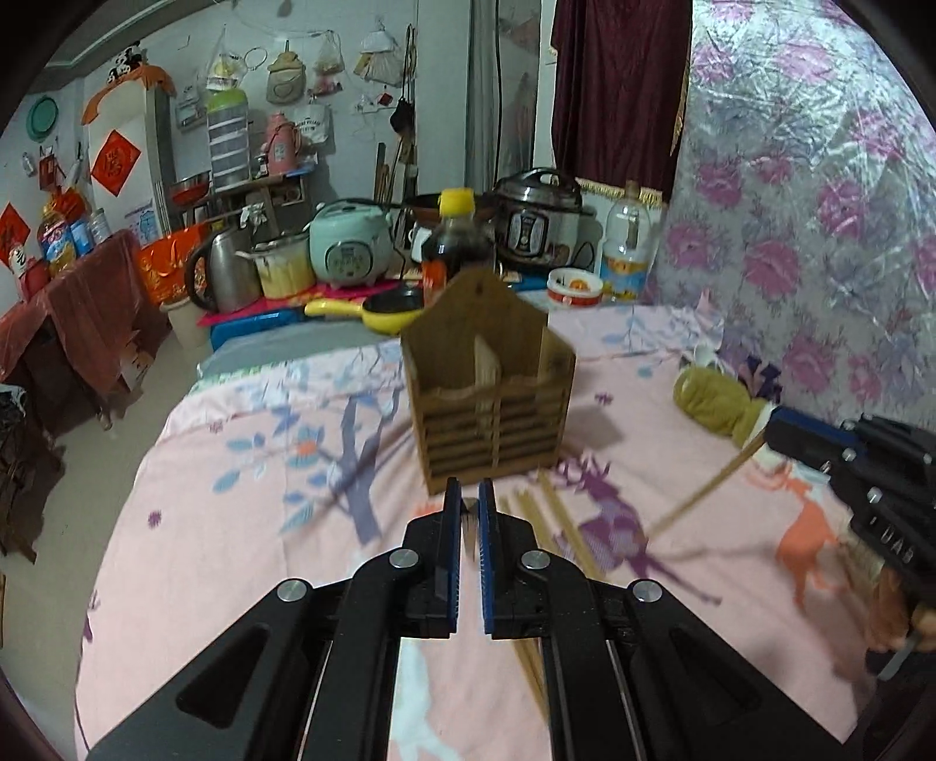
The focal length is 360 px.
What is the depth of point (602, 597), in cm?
7.1
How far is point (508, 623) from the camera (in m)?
0.066
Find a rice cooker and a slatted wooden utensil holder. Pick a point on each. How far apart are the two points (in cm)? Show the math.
Rice cooker: pixel (537, 202), depth ≈ 81.7 cm
Slatted wooden utensil holder: pixel (489, 376), depth ≈ 30.5 cm
Gap in the image plane ≈ 51.1 cm
Depth gap = 81.7 - 30.5 = 51.2 cm
Straight-line distance = √(gap in the image plane² + depth gap²) = √(51.1² + 51.2²) = 72.3 cm
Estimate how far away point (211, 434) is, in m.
0.408
